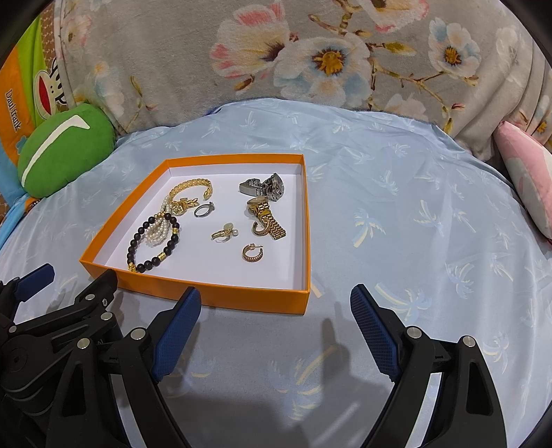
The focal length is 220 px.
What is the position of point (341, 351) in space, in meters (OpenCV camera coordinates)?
(0.043, 0.082, 0.118)

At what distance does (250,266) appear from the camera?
17.6 cm

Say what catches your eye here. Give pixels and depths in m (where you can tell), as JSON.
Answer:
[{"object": "silver ring", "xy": [204, 209]}, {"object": "floral blanket", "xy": [310, 57], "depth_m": 0.354}, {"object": "gold bangle", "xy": [191, 186]}, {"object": "dark bead bracelet", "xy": [149, 264]}, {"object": "green round cushion", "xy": [64, 151]}, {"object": "orange box", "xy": [219, 297], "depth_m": 0.133}]

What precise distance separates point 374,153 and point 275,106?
0.771ft

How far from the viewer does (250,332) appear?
0.132 m

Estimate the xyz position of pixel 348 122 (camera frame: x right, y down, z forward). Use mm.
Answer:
(144, -205, 382)

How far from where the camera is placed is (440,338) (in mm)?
110

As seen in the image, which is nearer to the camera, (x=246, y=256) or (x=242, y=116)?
(x=246, y=256)

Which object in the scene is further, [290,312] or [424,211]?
[424,211]

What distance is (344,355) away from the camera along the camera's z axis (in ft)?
0.378

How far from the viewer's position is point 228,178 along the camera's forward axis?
290 mm

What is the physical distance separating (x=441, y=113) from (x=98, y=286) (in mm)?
682

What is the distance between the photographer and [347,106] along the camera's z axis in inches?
17.27

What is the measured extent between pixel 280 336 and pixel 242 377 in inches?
1.49

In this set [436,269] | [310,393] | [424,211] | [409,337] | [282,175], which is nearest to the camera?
[409,337]

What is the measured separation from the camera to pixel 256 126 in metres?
0.392

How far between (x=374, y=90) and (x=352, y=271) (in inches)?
17.64

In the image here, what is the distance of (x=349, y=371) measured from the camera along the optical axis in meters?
0.106
